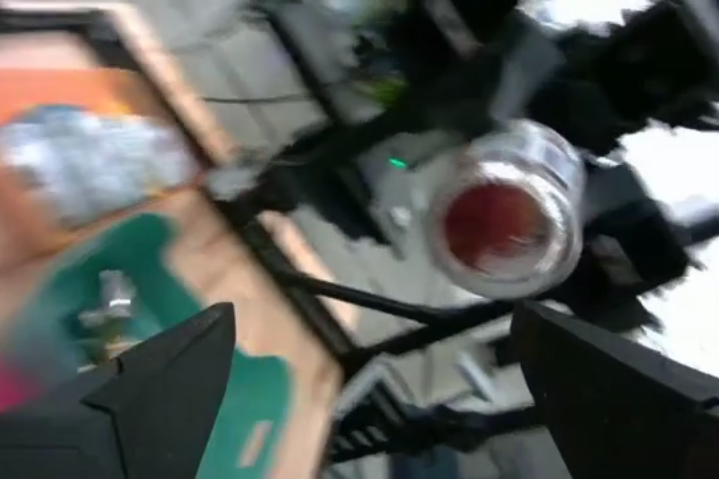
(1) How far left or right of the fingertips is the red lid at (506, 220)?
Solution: 0.036 metres right
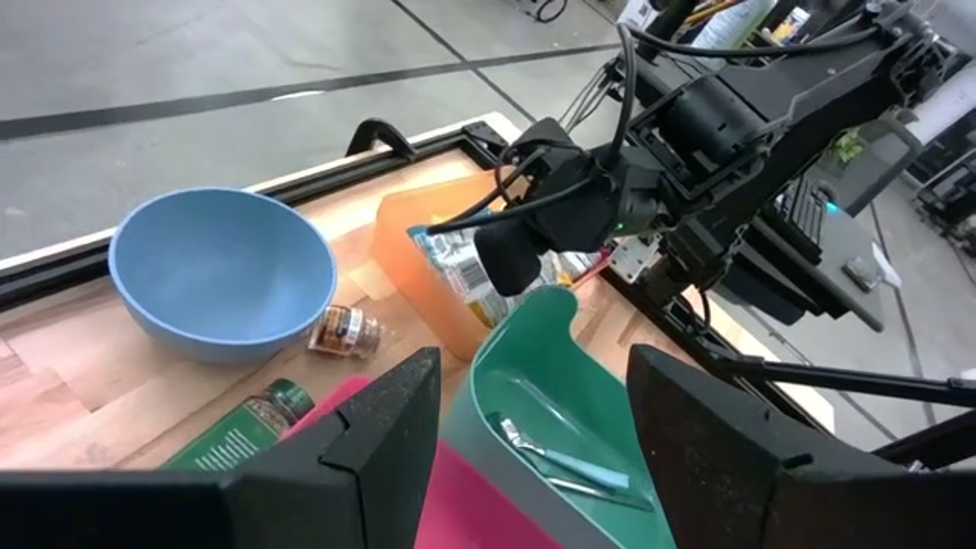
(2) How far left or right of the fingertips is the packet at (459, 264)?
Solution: 0.044 metres left
